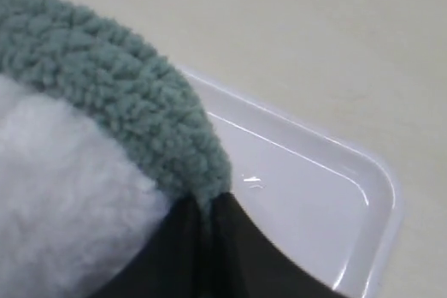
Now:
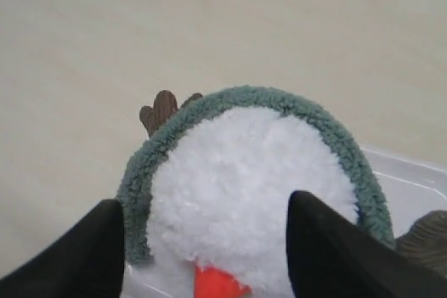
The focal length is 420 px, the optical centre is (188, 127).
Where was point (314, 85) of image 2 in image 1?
[220, 5]
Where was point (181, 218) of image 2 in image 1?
out of view
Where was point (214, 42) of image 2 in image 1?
out of view
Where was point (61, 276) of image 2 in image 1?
on the gripper
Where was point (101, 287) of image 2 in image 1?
on the gripper
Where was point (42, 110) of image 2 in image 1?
out of view
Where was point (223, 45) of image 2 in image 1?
out of view
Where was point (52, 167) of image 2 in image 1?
out of view
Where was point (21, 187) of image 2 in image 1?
out of view
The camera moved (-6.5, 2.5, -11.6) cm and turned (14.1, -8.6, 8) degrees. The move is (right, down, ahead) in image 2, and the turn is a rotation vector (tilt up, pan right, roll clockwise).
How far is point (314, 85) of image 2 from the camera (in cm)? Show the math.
Same point in image 1: (220, 5)
Lens distortion: small
Without the rotation = (220, 5) rotated by (-14.1, 8.6, -8) degrees = (272, 103)
Parallax in x = 272 - 314 = -42 px
Pixels from centre = 272 - 188 = 84 px
Depth = (focal length × move right - pixels from centre × move ahead) / parallax = (420 × (-6.5) - 84 × (-11.6)) / (-42) = (-2730 - (-974.4)) / (-42) = -1755.6 / (-42) = 41.8 cm
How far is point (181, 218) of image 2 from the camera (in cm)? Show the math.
Same point in image 1: out of view, so can't triangulate
Depth by eye ≈ 19.3 cm
